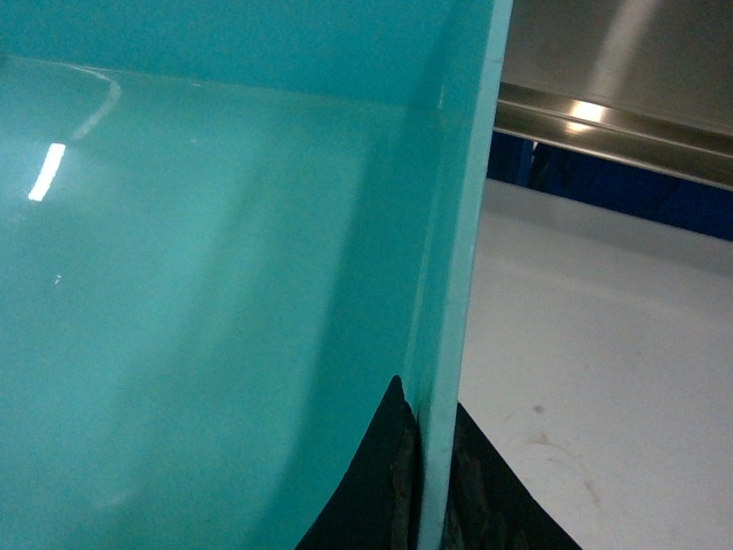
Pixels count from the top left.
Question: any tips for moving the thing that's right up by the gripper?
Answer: go slowly and keep a gentle, steady hold on its edge, since it fills much of the view and could bump things nearby.

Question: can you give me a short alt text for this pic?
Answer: close-up of a smooth teal object at a black gripper

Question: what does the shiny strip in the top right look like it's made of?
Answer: metal, probably steel

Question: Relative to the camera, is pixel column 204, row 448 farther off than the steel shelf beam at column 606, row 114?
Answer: no

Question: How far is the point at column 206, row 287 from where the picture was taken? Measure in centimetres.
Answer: 18.4 centimeters

